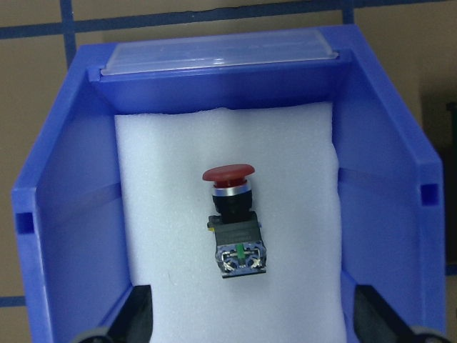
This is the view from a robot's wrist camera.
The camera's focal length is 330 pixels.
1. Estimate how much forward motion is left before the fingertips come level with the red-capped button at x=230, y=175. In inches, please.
2.9
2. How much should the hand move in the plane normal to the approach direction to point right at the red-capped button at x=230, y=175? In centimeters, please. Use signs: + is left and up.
1.3, 4.8
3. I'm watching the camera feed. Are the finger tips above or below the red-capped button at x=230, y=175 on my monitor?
below
